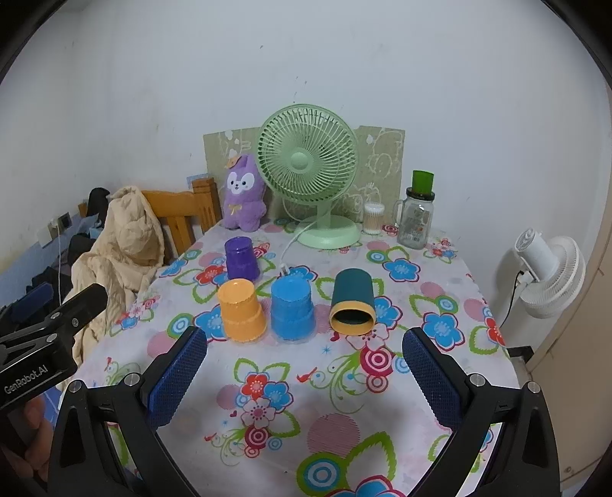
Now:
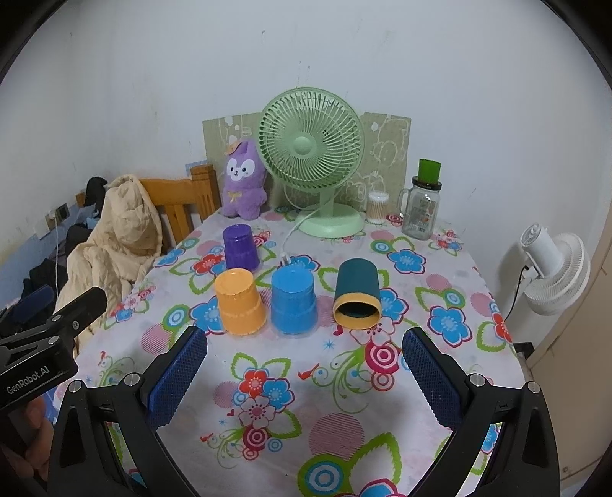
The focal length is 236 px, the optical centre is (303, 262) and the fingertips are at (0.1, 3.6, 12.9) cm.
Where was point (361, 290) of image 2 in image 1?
[356, 298]
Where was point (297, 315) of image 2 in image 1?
[295, 321]
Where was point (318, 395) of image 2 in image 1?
[316, 396]
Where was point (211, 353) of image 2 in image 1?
[214, 357]
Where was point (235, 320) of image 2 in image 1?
[237, 327]
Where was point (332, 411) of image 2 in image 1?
[330, 411]
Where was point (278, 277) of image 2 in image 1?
[277, 287]
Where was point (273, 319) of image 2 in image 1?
[273, 326]
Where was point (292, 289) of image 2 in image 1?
[290, 297]
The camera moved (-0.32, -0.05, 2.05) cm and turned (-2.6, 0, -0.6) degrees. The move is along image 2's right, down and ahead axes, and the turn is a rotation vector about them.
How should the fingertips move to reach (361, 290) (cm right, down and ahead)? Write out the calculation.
In image 1: (356, 298)
Lens distortion: small
Corrected for the turn = (356, 298) rotated by (2.6, 0, 0.6) degrees = (355, 288)
Parallax in x = 355 - 361 = -6 px, too small to triangulate
Depth by eye: about 30.4 cm
Right of the camera: about 7.6 cm
Down from the camera: about 3.8 cm
From the fingertips = (right, down, depth) - fingertips = (7.6, 3.8, 30.4) - (0.1, 3.6, 12.9) = (7.5, 0.2, 17.5) cm
If I closed now, would that point be between the fingertips? no
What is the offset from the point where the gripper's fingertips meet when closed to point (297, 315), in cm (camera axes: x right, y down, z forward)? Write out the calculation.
In image 1: (295, 321)
Lens distortion: small
Corrected for the turn = (295, 321) rotated by (2.6, 0, 0.6) degrees = (295, 310)
Parallax in y = 310 - 315 = -5 px, too small to triangulate
Depth by eye: about 29.2 cm
Right of the camera: about -0.8 cm
Down from the camera: about 6.7 cm
From the fingertips = (right, down, depth) - fingertips = (-0.8, 6.7, 29.2) - (0.1, 3.6, 12.9) = (-0.9, 3.1, 16.3) cm
If I closed now, would that point be between the fingertips? no
